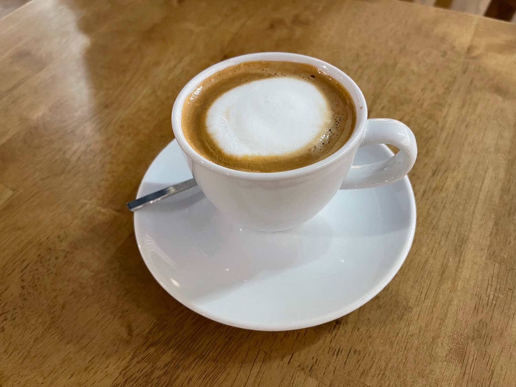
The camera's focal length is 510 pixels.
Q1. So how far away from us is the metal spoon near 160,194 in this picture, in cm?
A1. 26.6

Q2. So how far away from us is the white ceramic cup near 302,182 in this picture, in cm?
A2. 21.6

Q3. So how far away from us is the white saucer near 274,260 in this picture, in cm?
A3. 24.4

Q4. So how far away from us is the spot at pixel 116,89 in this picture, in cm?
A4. 34.1

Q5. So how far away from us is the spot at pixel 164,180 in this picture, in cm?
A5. 27.8

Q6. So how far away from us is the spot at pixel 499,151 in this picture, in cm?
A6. 29.2

